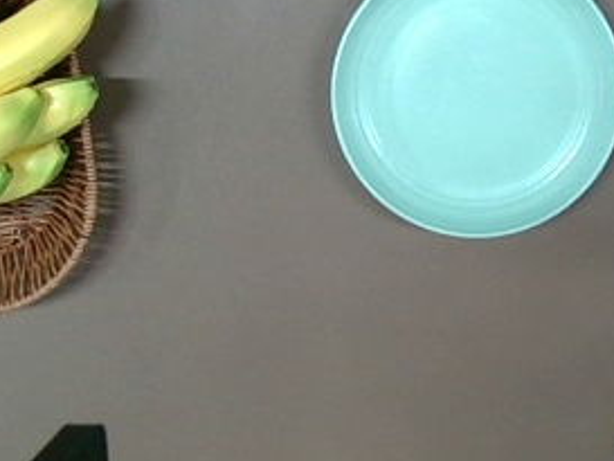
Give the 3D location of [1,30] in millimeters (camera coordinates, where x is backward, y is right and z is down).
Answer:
(-567, -191, -127)

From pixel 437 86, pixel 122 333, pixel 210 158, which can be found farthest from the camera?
pixel 122 333

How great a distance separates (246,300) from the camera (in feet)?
2.197

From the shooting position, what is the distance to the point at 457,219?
1.991ft

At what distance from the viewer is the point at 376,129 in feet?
1.990

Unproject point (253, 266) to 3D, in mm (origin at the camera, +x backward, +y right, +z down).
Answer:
(-661, -38, 25)

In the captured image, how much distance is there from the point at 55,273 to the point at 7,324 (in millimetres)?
79

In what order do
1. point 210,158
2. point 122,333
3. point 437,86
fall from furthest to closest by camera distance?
point 122,333, point 210,158, point 437,86

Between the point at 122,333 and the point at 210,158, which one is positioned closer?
the point at 210,158

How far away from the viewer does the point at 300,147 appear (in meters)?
0.631

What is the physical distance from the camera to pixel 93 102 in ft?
1.948

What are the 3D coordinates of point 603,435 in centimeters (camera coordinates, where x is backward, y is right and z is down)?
(-65.5, 22.7, 15.6)

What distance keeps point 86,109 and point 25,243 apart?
0.446ft

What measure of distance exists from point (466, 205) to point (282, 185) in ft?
0.441

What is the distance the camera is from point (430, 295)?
64.7 cm

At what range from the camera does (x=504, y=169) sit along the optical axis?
1.980ft

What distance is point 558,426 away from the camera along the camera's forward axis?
2.163ft

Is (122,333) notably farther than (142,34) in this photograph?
Yes

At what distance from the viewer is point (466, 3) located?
579 millimetres

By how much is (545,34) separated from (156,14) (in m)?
0.272

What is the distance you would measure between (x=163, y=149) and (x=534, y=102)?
268 mm

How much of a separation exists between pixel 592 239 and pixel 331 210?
0.626ft
